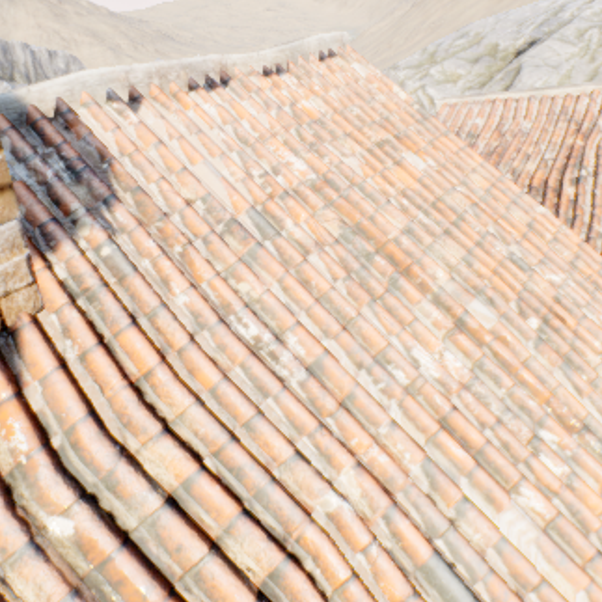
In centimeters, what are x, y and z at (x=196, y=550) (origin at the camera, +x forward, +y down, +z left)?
(224, 84, 38)

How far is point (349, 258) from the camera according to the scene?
12.2ft

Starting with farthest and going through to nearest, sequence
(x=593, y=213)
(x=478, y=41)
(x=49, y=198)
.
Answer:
(x=478, y=41) → (x=593, y=213) → (x=49, y=198)

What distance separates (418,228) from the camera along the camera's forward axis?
429 cm

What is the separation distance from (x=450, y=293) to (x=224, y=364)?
190 centimetres

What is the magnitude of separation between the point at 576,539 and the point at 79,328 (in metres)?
2.57

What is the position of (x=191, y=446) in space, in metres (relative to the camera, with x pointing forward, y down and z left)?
(2.50, 0.56, 0.45)

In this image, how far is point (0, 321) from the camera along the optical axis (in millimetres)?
2290

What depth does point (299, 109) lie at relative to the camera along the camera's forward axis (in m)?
4.50

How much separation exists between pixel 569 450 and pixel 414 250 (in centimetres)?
143

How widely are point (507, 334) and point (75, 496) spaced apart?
2913 millimetres

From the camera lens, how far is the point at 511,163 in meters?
8.96

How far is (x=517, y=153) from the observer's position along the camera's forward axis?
9080 mm

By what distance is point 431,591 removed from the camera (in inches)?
107

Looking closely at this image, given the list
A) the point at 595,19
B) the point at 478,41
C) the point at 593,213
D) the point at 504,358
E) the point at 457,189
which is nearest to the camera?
the point at 504,358

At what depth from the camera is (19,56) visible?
4353 centimetres

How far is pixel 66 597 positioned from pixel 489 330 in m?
2.97

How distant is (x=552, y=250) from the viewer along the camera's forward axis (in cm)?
516

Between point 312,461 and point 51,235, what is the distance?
60.9 inches

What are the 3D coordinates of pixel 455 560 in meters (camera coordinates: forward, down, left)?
(2.90, 1.07, -0.65)

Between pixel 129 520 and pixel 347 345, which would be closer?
pixel 129 520

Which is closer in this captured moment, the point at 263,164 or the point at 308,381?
the point at 308,381

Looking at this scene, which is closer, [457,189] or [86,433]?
[86,433]
